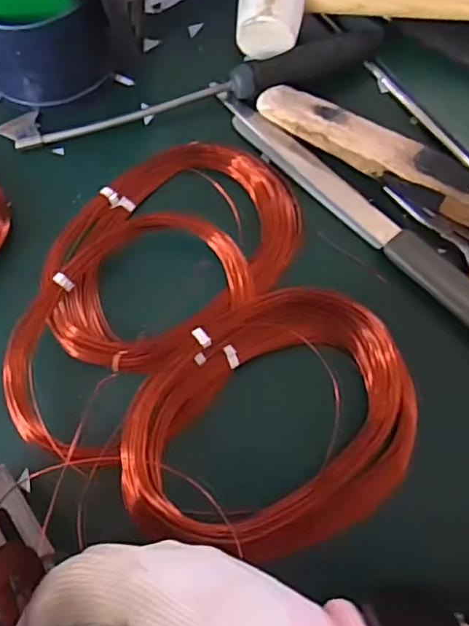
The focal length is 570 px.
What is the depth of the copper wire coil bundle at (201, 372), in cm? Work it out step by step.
Endpoints: (84, 205), (318, 544)
True size ~ 23.7 cm
Size in pixels = sqrt((318 - 84)**2 + (544 - 205)**2) = 412 px
Depth = focal length * true size / size in pixels = 570 * 23.7 / 412 = 32.8 cm
